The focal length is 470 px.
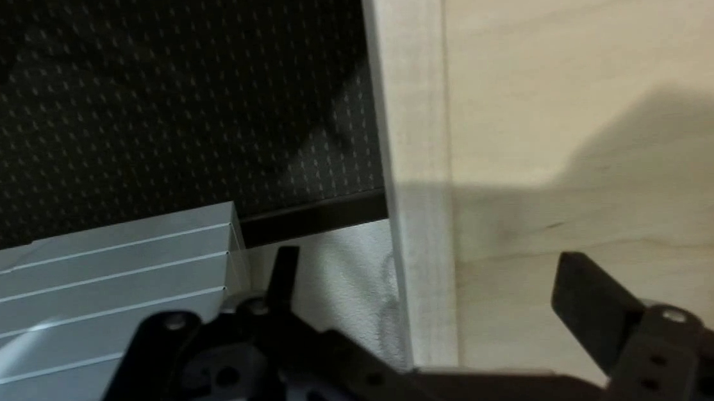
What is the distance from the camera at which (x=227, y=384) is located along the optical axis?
0.370ft

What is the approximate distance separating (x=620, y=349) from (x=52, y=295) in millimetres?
658

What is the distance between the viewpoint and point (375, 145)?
94.3 cm

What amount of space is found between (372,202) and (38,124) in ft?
2.054

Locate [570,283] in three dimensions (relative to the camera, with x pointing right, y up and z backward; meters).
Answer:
(0.069, -0.027, -0.153)

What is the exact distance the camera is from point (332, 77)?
866mm

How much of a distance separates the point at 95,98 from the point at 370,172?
20.50 inches

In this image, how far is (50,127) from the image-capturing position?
81.9 centimetres

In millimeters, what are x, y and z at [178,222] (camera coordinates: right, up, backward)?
(-276, -34, -720)

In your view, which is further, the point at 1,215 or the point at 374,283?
the point at 1,215

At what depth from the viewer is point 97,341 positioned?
50.2cm

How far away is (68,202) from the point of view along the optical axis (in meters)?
0.887

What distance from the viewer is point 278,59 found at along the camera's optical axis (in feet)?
2.735

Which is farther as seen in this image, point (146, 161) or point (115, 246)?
point (146, 161)

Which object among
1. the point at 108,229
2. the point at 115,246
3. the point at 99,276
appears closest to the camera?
the point at 99,276

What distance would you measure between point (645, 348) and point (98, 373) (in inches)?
19.75

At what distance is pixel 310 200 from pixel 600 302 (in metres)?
0.860

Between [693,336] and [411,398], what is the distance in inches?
3.01

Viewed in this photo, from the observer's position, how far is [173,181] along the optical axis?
906 mm

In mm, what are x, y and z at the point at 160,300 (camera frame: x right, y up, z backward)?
(-235, -119, -554)

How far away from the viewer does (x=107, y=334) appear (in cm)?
51.1

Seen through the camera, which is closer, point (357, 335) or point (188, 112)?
point (357, 335)

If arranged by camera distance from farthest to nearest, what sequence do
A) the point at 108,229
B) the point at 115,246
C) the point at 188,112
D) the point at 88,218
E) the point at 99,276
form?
the point at 88,218 → the point at 188,112 → the point at 108,229 → the point at 115,246 → the point at 99,276
